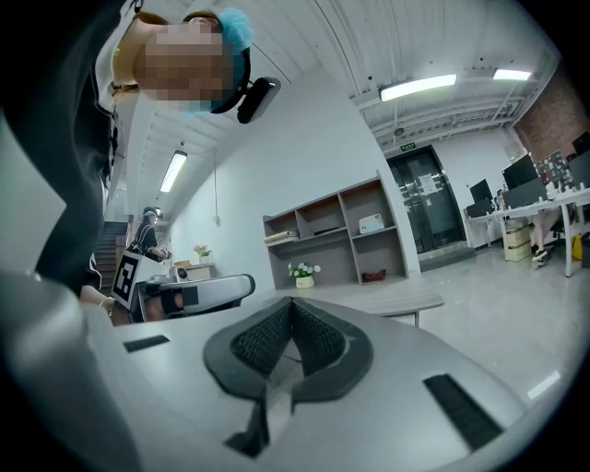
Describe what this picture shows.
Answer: A fisheye view from a gripper shows an office with a low shelf unit against a white wall, desks with monitors on the right, and a person with a blurred face leaning in at the upper left.
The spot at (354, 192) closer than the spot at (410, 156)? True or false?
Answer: True
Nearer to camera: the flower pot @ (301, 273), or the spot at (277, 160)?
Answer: Pretty sure it's the flower pot @ (301, 273).
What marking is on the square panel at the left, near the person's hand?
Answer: It has a blocky black-and-white pattern, like a printed marker tag.
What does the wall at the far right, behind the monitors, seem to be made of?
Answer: Reddish-brown brick
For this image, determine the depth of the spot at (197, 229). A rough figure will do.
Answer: 214 cm.
